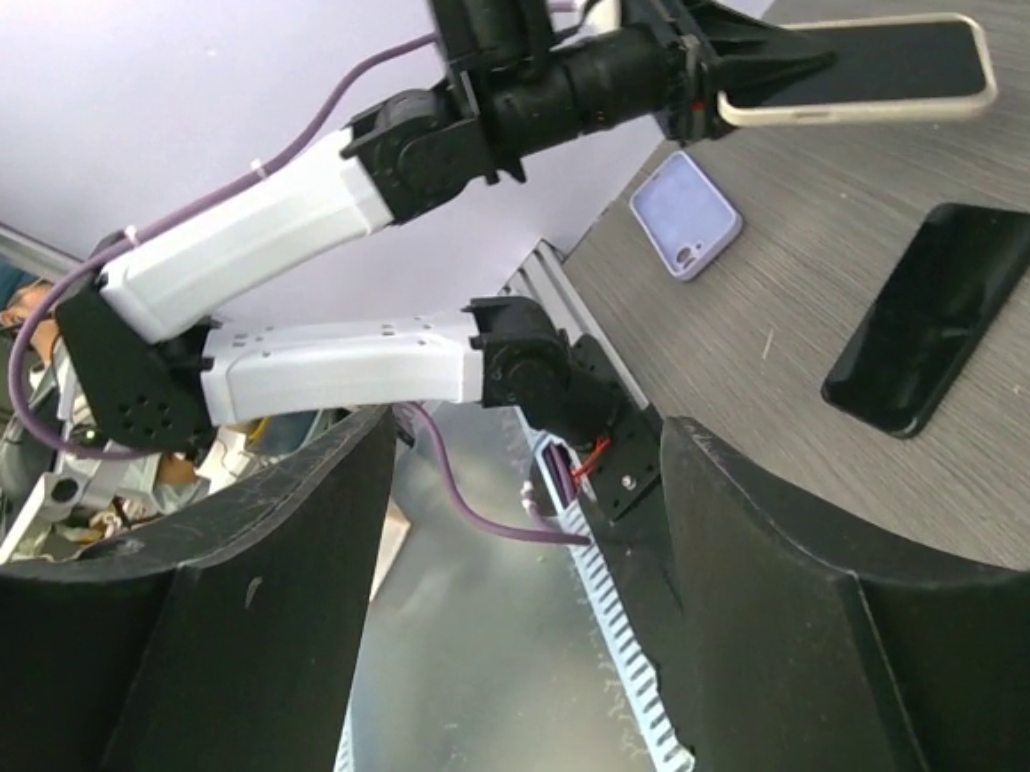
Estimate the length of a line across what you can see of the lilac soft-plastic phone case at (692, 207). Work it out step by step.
Real span ≈ 7.5 cm
Endpoints: (653, 242), (714, 188)
Apparent span = √((714 − 653)² + (242 − 188)²) = 81 px
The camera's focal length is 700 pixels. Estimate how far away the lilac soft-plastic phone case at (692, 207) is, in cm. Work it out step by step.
Distance from the camera = focal length × real span ÷ apparent span = 700 × 7.5 ÷ 81 = 64.8 cm
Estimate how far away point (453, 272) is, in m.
0.857
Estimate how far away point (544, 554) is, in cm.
59.6
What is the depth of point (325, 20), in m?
0.646
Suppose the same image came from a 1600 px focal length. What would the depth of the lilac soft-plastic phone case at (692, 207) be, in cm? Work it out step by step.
Distance from the camera = focal length × real span ÷ apparent span = 1600 × 7.5 ÷ 81 = 148.1 cm
